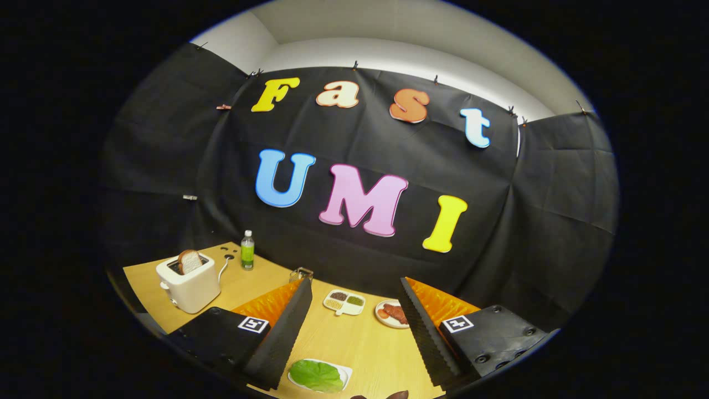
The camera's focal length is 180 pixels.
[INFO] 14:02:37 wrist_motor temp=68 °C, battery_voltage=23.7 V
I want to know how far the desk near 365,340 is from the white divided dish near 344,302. 8.7 in.
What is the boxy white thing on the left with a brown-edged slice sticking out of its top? It is a toaster with a slice of bread in it.
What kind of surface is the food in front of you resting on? A light wooden tabletop
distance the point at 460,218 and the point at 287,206 32.6 in.
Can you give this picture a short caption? A gripper reaches over a table of food beneath colourful letters on a black backdrop.
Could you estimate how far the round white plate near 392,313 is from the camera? 23.0 in.
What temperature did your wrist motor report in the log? My wrist motor reported a temperature of 68 °C.
